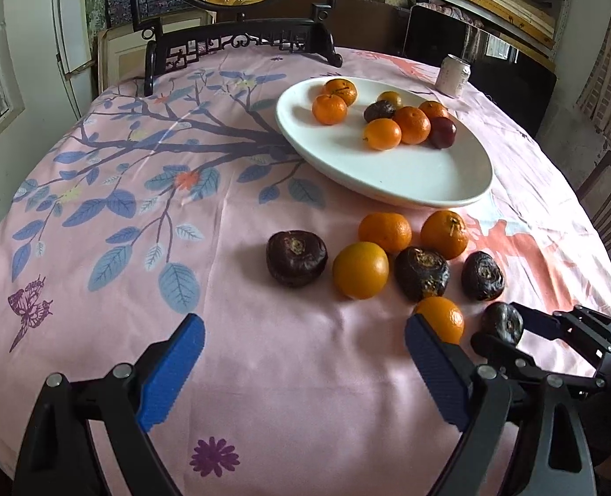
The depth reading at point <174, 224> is 7.8 in.
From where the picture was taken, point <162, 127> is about 11.1 in away.
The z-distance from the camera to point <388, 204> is 9.0 in.
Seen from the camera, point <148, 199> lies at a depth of 8.3 in.
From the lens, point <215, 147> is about 10.2 in away.
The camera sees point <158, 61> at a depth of 14.1 in.
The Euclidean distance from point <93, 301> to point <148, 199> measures 4.0 in.
